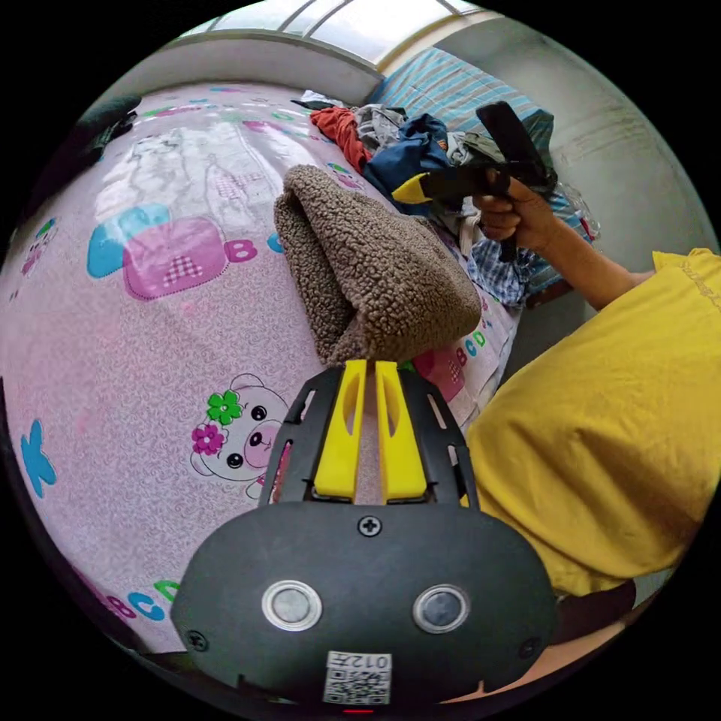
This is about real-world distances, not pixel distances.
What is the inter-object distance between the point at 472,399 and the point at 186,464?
480 mm

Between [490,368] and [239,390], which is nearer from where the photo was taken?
[239,390]

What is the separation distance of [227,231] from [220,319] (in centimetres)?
14.1

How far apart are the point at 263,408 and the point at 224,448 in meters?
0.058

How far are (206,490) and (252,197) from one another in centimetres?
41.2

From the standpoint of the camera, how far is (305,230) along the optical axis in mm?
224

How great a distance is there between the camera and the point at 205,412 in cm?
16.8

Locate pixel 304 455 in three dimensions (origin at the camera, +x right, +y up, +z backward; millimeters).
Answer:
(-21, -32, -71)

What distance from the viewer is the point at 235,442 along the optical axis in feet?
0.580

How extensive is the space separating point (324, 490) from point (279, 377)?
18.0cm

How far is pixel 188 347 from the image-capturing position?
6.77 inches

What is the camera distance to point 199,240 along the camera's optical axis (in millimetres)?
196

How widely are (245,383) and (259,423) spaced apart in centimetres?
4.4

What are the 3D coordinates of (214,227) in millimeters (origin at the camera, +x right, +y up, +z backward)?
(-208, 194, -211)

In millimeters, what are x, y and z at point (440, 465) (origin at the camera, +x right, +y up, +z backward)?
(28, -36, -69)

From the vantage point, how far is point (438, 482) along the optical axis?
0.063 meters

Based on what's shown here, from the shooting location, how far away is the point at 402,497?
0.204 ft

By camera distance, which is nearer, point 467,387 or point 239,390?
point 239,390

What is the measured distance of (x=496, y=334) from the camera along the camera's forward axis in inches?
24.72

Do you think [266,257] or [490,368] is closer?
[266,257]

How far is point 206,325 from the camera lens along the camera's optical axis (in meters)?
0.188

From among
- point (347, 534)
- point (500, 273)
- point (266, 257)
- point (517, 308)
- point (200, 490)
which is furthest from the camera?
point (517, 308)

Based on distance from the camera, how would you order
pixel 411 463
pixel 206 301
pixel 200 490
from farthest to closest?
pixel 206 301 → pixel 200 490 → pixel 411 463
